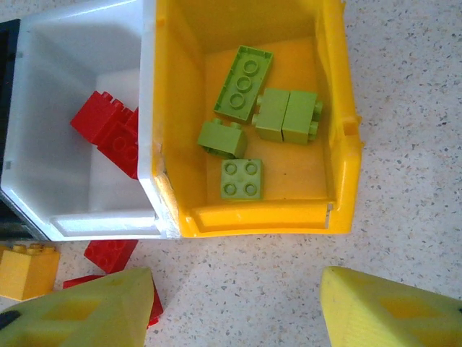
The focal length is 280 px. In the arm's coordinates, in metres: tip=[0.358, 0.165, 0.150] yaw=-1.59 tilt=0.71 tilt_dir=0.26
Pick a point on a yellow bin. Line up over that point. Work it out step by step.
Yellow bin: at (253, 217)
Going straight down, the gripper lands at: (276, 256)
Offset right in the image ~ -0.012 m
Offset up in the image ~ 0.029 m
Image right, in the arm's axes = (cos(yaw), sin(yaw)) = (cos(-1.59), sin(-1.59)) = (-0.019, -1.000)
Image up, in the arm's axes = (-sin(yaw), cos(yaw)) = (1.000, -0.019)
Move = offset right * image right + offset up * image up = -0.012 * (-0.019, -1.000) + 0.029 * (1.000, -0.019) = (0.029, 0.011) m
New position = tip + move = (0.358, 0.165) + (0.029, 0.011) = (0.387, 0.176) m
Length of the move = sqrt(0.029**2 + 0.011**2) = 0.031 m
Lined up before the move (within 0.02 m)? 0.031 >= 0.02, so no
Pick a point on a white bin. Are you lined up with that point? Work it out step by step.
White bin: at (101, 224)
Going straight down, the gripper lands at: (276, 256)
Offset right in the image ~ -0.133 m
Offset up in the image ~ 0.025 m
Image right, in the arm's axes = (cos(yaw), sin(yaw)) = (cos(-1.59), sin(-1.59)) = (-0.019, -1.000)
Image up, in the arm's axes = (-sin(yaw), cos(yaw)) = (1.000, -0.019)
Move = offset right * image right + offset up * image up = -0.133 * (-0.019, -1.000) + 0.025 * (1.000, -0.019) = (0.028, 0.133) m
New position = tip + move = (0.358, 0.165) + (0.028, 0.133) = (0.386, 0.298) m
Length of the move = sqrt(0.028**2 + 0.133**2) = 0.136 m
Lined up (within 0.02 m)? 0.136 >= 0.02, so no
